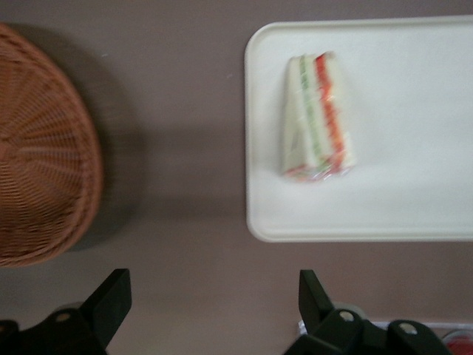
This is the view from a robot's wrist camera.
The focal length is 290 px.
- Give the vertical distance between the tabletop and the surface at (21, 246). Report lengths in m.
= 0.034
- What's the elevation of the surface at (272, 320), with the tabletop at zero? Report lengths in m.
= 0.000
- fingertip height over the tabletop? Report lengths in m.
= 0.212
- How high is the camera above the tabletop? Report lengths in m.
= 0.351
